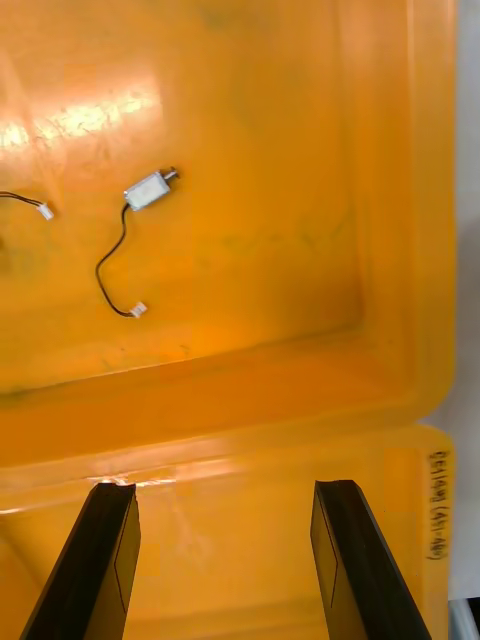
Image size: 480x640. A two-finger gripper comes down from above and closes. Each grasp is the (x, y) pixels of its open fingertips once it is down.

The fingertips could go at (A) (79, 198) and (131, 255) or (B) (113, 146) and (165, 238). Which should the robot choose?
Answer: B

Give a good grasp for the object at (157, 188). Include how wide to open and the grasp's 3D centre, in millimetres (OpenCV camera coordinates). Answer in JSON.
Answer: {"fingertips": [[136, 155], [172, 216]], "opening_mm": 34, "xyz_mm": [-38, -63, 199]}

